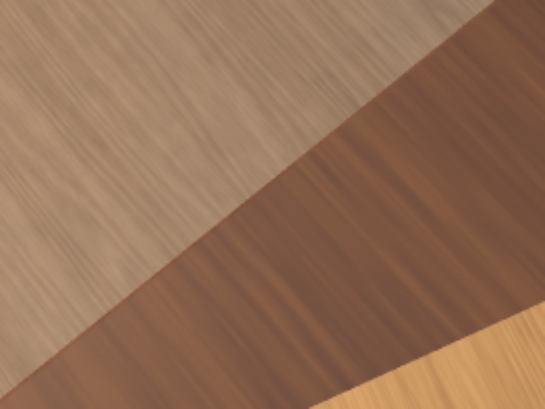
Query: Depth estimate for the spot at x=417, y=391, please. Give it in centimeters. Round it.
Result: 26
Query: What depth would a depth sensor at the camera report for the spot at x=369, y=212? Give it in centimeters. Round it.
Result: 28
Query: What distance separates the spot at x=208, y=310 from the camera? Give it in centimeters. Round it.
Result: 27
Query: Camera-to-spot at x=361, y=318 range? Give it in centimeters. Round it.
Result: 27
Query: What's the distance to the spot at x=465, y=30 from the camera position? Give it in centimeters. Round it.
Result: 29
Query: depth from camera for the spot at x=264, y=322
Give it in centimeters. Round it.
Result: 27
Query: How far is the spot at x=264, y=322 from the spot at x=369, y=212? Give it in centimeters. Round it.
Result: 5
